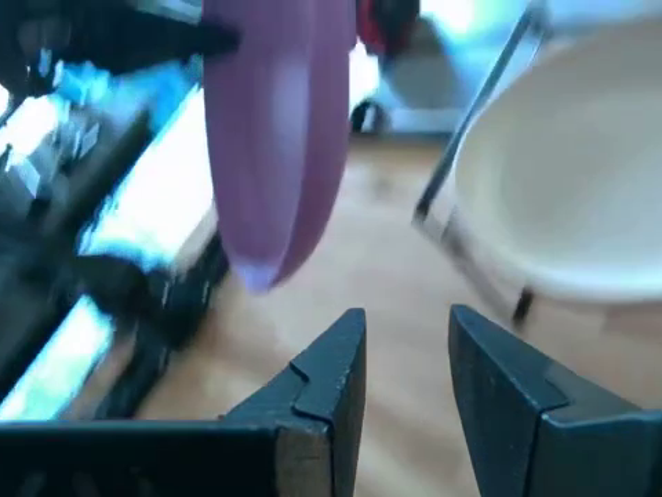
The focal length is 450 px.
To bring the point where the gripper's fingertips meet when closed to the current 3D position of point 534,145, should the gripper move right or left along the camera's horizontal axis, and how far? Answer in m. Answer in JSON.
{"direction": "right", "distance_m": 0.126}

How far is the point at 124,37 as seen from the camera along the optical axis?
27.0 centimetres

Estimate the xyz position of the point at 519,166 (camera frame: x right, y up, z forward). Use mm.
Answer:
(133, 58, 305)

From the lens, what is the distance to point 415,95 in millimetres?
672

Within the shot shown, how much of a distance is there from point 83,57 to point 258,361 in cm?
40.1

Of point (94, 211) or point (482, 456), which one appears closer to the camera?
point (482, 456)

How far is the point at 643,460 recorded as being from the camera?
0.128 feet

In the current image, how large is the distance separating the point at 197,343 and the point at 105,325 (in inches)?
11.13

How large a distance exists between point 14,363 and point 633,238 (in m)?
1.02

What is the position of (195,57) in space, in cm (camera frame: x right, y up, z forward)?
(-8.4, 12.0, 28.5)

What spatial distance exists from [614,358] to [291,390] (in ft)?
1.20

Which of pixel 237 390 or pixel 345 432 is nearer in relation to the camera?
pixel 345 432

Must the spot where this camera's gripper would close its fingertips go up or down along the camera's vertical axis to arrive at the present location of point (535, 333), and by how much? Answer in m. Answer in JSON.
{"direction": "down", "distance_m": 0.057}

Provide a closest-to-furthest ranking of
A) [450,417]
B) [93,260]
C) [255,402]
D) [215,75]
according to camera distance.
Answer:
[255,402] → [215,75] → [450,417] → [93,260]

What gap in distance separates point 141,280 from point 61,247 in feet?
0.34

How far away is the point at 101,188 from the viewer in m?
0.92

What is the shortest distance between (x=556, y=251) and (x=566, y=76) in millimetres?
153

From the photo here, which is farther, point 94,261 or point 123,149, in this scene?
point 123,149

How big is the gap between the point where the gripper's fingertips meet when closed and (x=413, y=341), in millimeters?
362

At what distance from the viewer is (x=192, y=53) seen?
0.28 m

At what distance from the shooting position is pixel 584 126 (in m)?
0.29

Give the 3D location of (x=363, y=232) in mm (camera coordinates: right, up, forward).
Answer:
(44, 21, 583)

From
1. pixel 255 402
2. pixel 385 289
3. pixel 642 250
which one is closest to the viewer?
pixel 255 402

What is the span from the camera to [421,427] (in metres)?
0.41

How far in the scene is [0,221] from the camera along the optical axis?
537mm

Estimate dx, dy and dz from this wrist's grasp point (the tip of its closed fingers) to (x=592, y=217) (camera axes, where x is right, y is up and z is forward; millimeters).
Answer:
(137, 37, 146)

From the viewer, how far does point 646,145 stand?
0.26m
